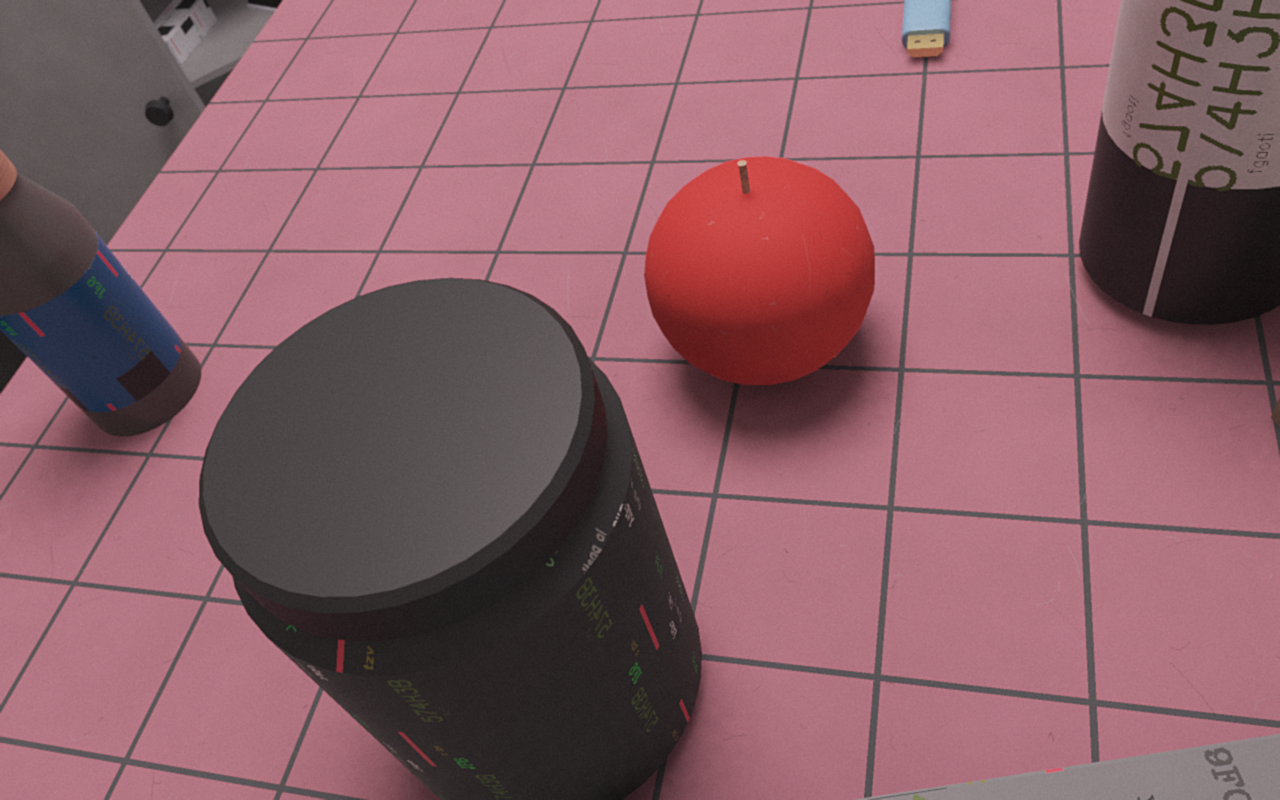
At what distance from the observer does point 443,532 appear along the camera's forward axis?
17.9cm

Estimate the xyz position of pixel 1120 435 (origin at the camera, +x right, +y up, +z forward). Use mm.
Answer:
(139, -10, 301)

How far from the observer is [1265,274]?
0.969ft

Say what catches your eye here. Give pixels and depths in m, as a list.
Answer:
- jar (459, 542): 0.178 m

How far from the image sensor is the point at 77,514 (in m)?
0.363

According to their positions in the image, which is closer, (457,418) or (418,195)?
(457,418)

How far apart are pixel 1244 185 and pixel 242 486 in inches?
10.01

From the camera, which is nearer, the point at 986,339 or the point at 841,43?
the point at 986,339

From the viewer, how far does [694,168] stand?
0.413 meters

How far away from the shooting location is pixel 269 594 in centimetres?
18.0

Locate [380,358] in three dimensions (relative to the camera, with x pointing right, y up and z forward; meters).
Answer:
(-0.052, 0.008, 0.209)

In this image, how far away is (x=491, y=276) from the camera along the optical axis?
39.7cm

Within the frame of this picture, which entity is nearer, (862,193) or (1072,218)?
(1072,218)

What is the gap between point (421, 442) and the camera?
0.634ft

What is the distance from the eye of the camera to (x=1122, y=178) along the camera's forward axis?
11.58 inches

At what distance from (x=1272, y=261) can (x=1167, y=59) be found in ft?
0.241

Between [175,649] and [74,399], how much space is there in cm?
10.8

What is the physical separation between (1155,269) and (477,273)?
23.4 cm
